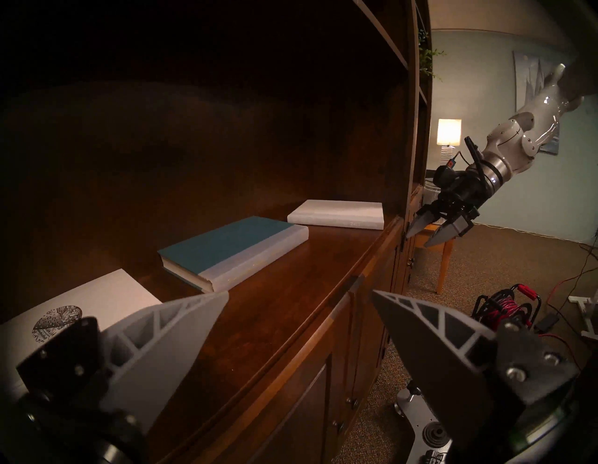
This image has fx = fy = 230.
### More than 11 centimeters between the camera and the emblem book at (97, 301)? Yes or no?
yes

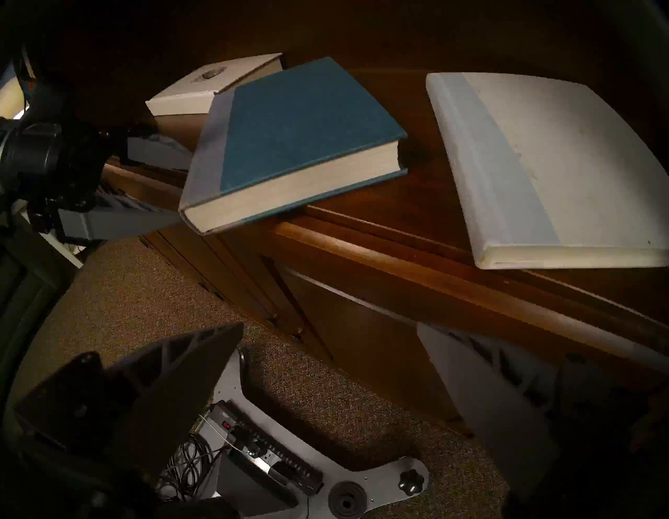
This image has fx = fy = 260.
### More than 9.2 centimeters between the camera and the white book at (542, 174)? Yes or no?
yes

